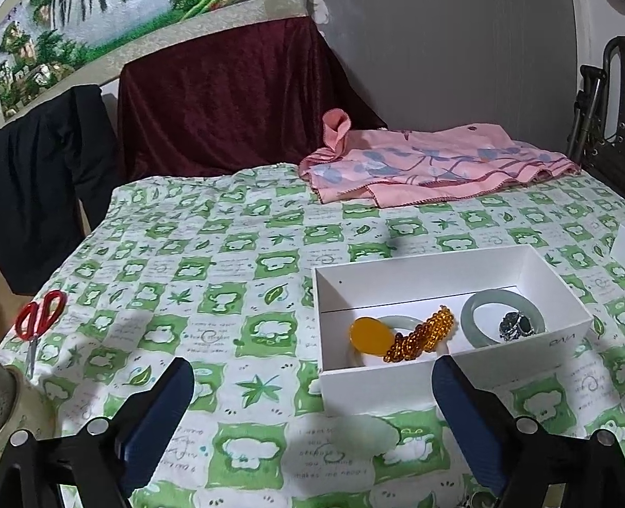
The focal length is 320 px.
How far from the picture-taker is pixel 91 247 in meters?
0.420

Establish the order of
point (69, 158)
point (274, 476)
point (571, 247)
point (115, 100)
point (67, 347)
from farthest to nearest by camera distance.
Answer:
1. point (115, 100)
2. point (69, 158)
3. point (571, 247)
4. point (67, 347)
5. point (274, 476)

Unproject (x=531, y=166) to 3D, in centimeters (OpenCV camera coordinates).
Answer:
(36.5, -15.2, 42.5)

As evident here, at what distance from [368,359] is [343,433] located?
0.192 ft

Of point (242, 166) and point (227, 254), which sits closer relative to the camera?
point (227, 254)

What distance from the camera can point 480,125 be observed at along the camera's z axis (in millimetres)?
687

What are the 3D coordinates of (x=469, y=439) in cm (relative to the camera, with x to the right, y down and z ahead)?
(4.5, 5.3, 7.2)

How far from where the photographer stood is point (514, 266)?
0.231 meters

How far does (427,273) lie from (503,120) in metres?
0.747

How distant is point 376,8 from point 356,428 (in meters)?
0.827

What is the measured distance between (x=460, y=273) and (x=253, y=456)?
7.86 inches

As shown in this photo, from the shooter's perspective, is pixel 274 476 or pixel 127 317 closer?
pixel 274 476

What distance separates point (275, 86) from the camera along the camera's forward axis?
514 mm

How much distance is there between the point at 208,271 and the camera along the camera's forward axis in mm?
320

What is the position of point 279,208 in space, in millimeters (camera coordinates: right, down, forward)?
(-44, -62, 429)

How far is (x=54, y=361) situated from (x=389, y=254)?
355mm

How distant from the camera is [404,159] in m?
0.490

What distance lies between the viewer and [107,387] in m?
0.194

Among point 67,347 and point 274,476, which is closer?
point 274,476

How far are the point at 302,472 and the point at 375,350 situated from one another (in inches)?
3.57

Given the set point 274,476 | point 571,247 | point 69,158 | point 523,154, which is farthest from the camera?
point 69,158

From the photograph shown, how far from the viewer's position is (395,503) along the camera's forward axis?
121mm

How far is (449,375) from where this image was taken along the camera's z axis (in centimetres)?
9.4
